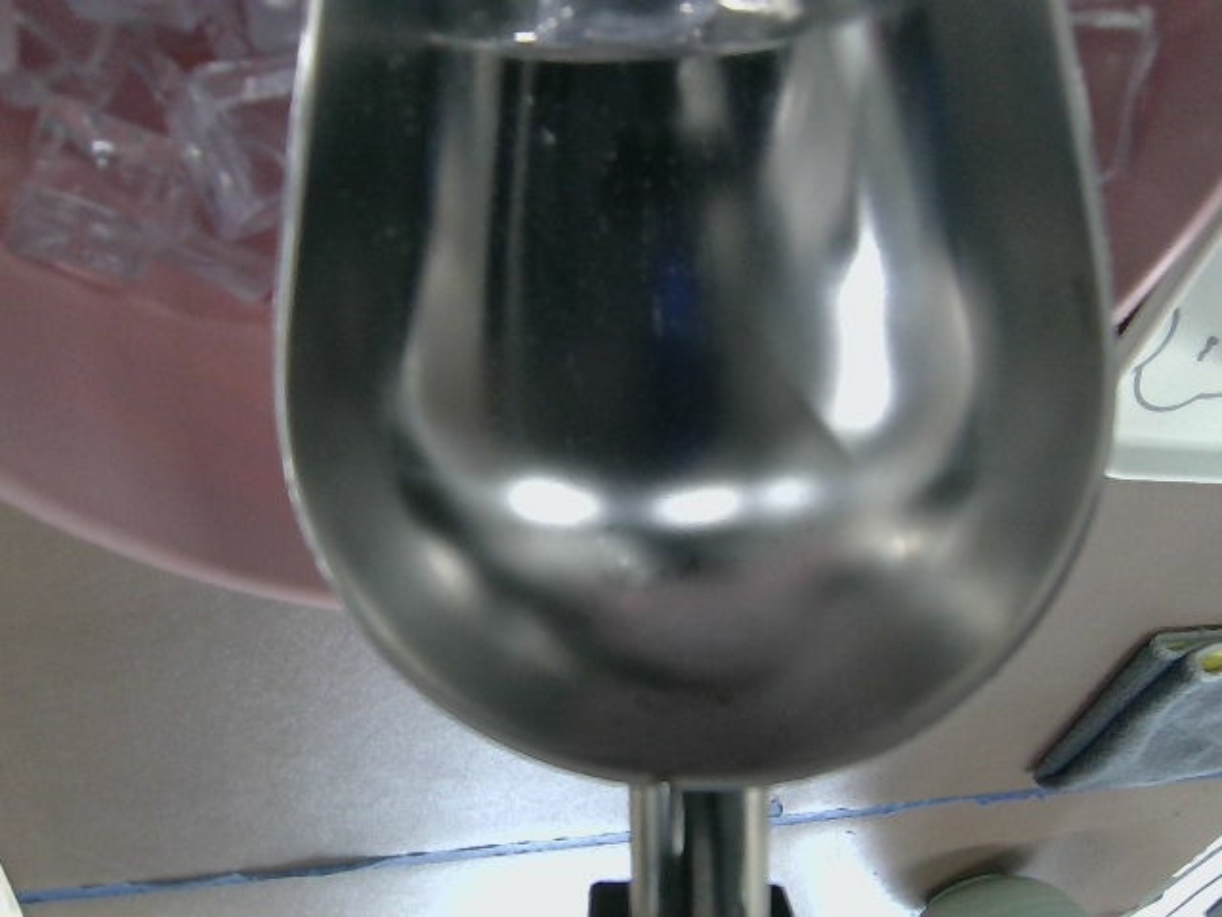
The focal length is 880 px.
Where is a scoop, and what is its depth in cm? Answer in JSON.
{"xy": [694, 381], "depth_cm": 11.8}
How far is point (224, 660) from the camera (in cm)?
29.0
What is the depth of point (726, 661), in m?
0.10
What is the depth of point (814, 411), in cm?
11.7
